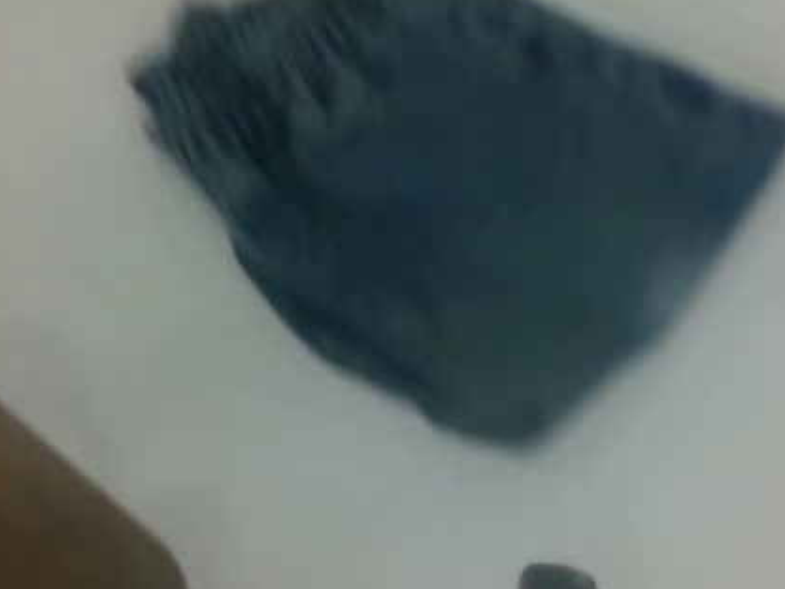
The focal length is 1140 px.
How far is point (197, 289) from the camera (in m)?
0.574
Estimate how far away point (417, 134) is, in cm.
59.0
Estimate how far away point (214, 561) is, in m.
0.534
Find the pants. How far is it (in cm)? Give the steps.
Location: (478, 212)
Edges: (178, 19), (679, 306)
Apparent size = sqrt((679 - 178)^2 + (306 - 19)^2) = 577 px
Real size: about 30.0 cm
Depth = focal length * real size / apparent size = 1140 * 30.0 / 577 = 59.3 cm
